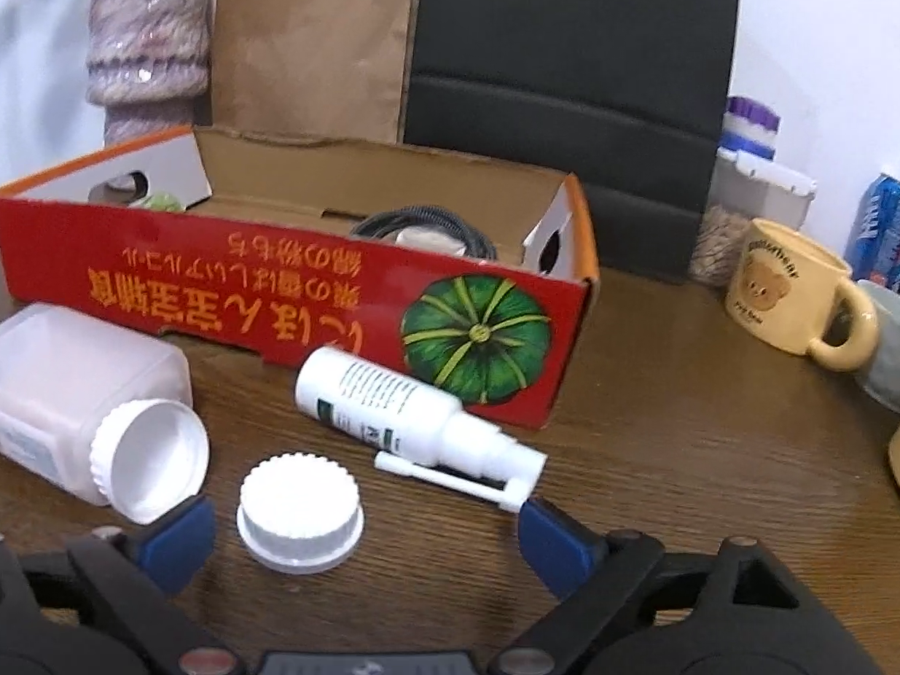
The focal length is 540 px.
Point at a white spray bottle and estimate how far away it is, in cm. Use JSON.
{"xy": [405, 410], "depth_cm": 19.2}
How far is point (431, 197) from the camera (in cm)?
40.9
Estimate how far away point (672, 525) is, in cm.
18.4
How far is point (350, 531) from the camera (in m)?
0.17
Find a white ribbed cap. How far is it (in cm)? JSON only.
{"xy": [299, 523], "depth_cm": 16.1}
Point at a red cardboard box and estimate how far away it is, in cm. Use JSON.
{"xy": [294, 301], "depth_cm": 22.7}
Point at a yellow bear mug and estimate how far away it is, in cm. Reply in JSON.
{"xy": [793, 297], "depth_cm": 30.3}
